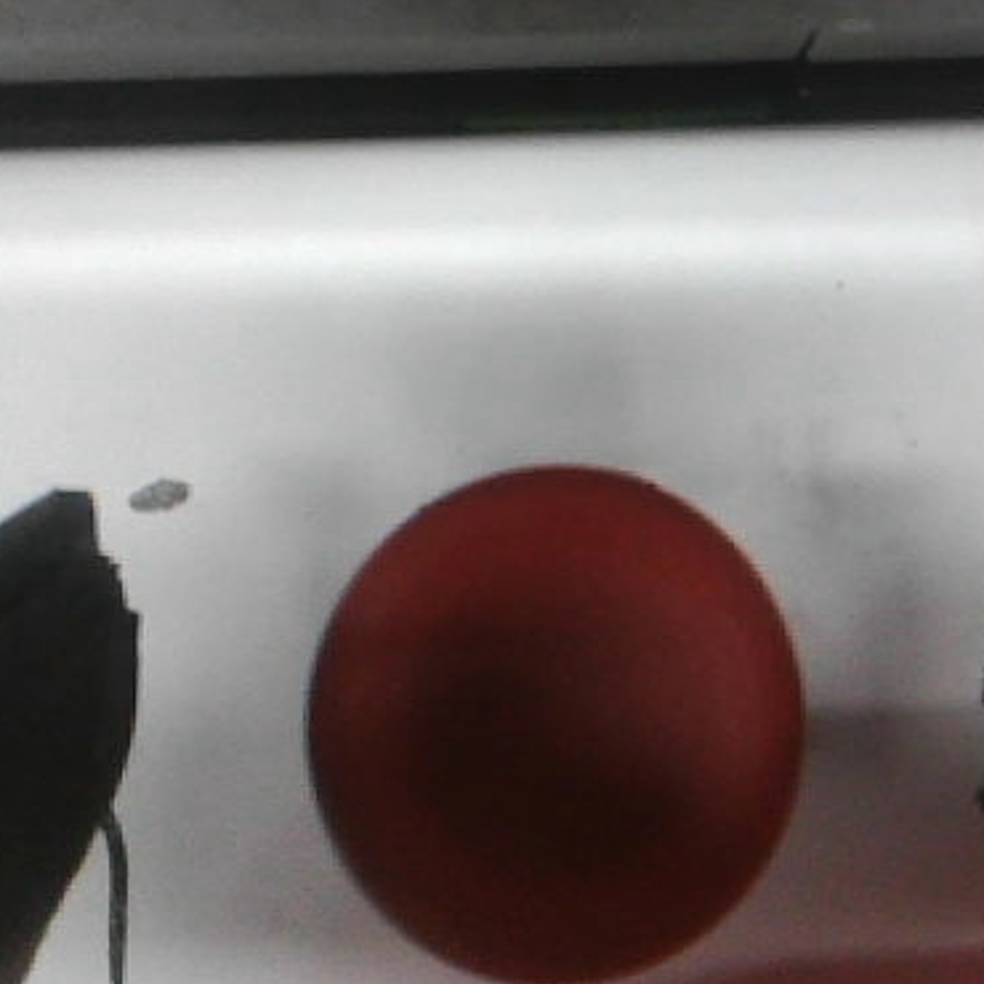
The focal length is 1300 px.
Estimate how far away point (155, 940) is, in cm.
16.8
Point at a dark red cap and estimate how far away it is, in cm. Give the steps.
Location: (554, 719)
Opposite edges: (307, 727), (804, 727)
Apparent size = 804 − 307 = 497 px
Real size ≈ 4.4 cm
Depth = focal length × real size / apparent size = 1300 × 4.4 / 497 = 11.5 cm
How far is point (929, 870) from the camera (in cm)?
16.6
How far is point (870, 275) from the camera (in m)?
0.19
